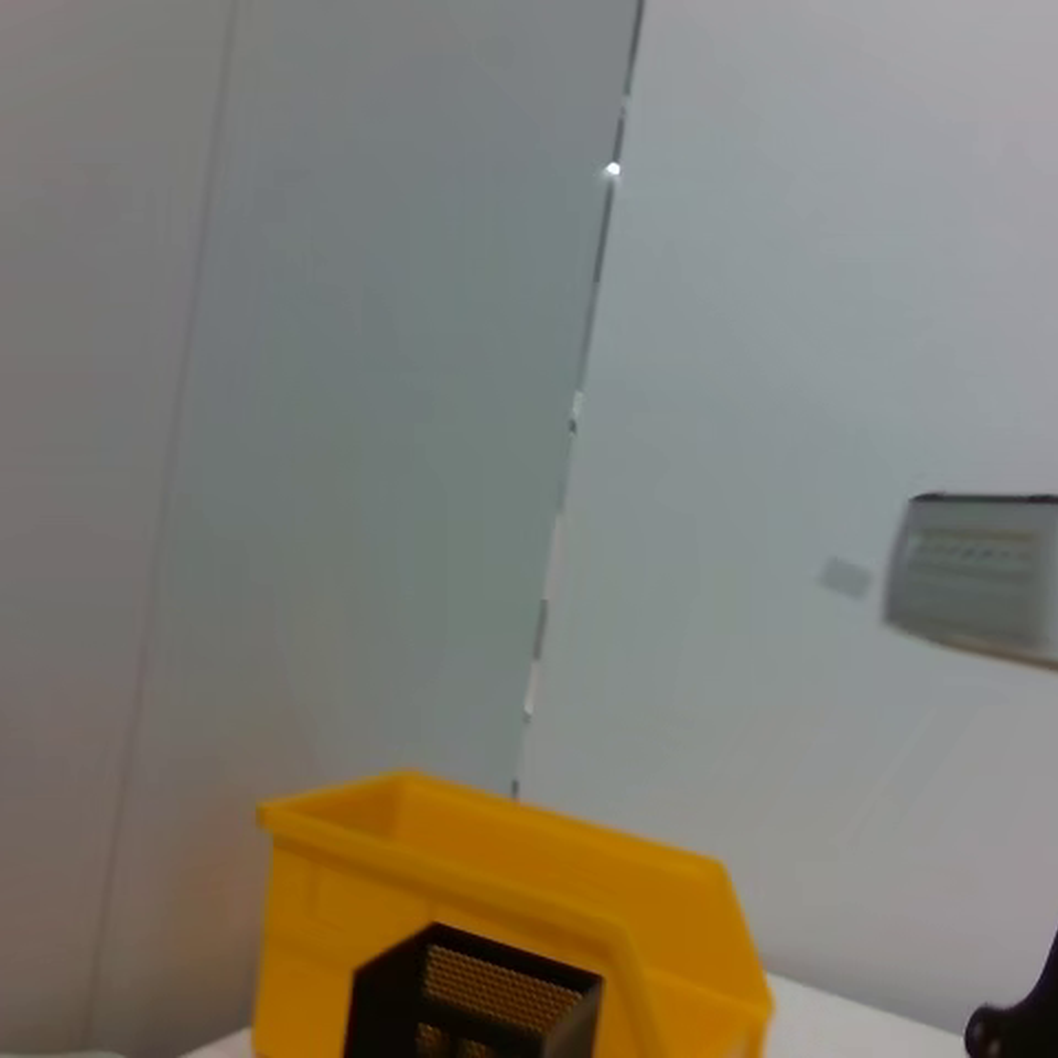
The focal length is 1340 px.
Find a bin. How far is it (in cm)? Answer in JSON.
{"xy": [459, 893], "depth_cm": 57.2}
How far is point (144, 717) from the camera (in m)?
0.631
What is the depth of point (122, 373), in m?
0.584
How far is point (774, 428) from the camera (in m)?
0.896
